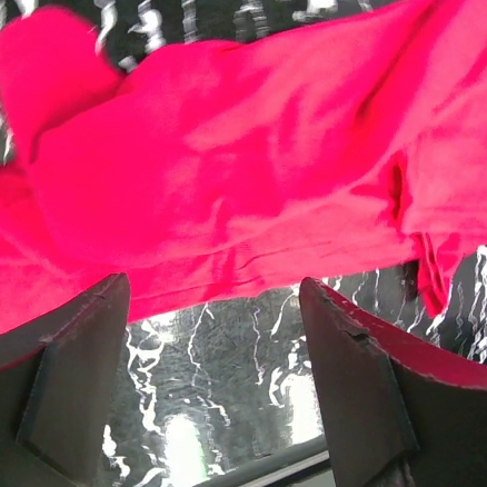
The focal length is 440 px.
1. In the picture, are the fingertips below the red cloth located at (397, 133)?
yes
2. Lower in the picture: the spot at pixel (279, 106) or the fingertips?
the fingertips
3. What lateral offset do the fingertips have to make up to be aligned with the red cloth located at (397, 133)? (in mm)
right: 118
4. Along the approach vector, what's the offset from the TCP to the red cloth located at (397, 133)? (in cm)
15.0
